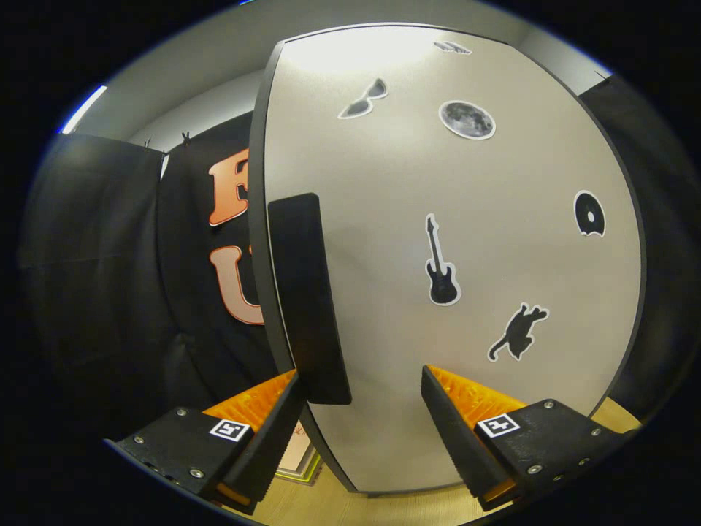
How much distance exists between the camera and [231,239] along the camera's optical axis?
0.79m

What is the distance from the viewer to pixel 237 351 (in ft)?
2.68

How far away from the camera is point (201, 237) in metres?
0.81

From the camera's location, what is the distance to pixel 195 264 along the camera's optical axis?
819mm

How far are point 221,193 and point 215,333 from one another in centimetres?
63.0

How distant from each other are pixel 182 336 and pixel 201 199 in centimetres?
65.4

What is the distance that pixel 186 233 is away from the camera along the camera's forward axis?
2.678 feet

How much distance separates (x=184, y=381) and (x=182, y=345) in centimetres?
19.3

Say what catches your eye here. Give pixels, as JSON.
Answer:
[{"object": "guitar", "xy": [438, 269]}, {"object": "small square marker", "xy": [229, 429]}, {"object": "moon", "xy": [466, 120]}, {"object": "cat", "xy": [519, 332]}, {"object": "long black handle", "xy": [307, 299]}, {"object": "bitten disc", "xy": [589, 213]}]

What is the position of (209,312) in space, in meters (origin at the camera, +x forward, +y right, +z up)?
(0.821, -0.568, -0.218)

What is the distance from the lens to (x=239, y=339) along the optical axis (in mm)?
815

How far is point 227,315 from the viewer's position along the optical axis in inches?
32.03

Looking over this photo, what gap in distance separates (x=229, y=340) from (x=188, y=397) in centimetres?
42.1

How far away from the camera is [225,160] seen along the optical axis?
31.13 inches

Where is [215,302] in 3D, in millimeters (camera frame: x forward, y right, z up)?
(816, -529, -168)
